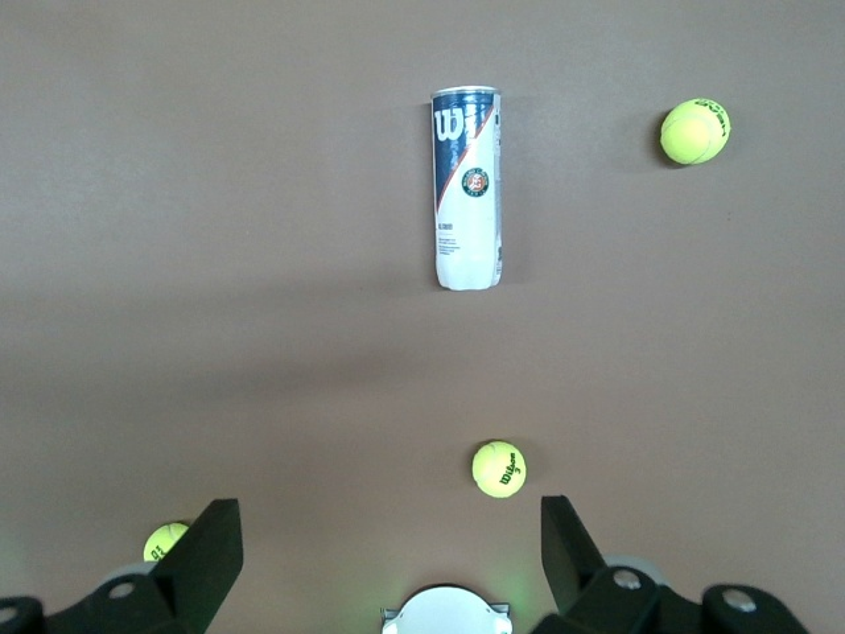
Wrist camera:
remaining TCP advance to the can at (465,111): 0.381 meters
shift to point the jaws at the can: Right by 0.055 meters / up by 0.228 meters
